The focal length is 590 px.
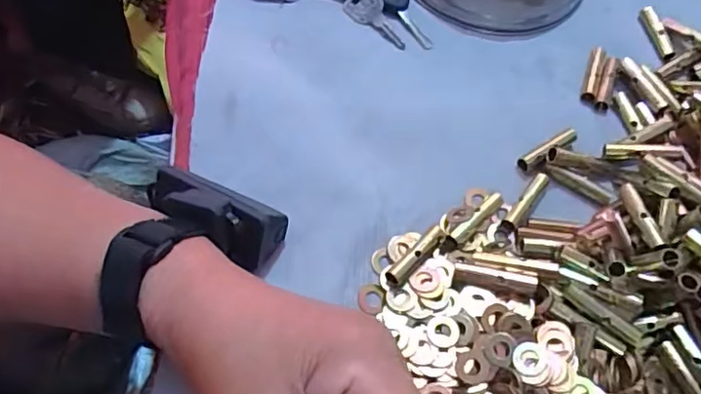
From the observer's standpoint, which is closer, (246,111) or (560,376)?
(560,376)

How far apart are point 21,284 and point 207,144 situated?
122 millimetres

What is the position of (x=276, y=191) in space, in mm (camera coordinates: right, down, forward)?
(-42, -3, 336)

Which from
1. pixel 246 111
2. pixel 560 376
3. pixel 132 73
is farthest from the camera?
pixel 132 73

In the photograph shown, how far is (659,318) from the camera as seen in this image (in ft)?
1.028

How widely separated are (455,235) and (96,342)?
0.780ft

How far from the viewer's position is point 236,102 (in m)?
0.355

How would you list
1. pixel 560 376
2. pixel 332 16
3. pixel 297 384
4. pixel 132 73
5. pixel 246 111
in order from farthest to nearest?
pixel 132 73, pixel 332 16, pixel 246 111, pixel 560 376, pixel 297 384

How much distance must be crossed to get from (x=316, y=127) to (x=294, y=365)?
172 millimetres

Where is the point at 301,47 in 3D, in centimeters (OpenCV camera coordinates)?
(-3.2, -9.7, 38.3)

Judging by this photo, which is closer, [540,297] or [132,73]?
[540,297]

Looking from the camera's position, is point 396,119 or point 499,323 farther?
point 396,119

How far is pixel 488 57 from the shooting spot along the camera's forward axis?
40.0 centimetres

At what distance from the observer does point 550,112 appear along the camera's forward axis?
38.6cm

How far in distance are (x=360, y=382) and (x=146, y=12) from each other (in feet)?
3.367

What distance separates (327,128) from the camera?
35.7cm

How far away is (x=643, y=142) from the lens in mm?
365

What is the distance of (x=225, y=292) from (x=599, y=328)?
0.633 ft

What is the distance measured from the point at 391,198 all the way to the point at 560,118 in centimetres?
13.1

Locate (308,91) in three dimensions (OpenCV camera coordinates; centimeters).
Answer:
(-2.6, -6.6, 36.5)

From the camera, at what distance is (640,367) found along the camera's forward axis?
0.302 meters

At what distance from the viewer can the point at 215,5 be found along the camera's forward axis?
0.397m

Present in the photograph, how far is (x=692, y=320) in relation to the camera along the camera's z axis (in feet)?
1.011
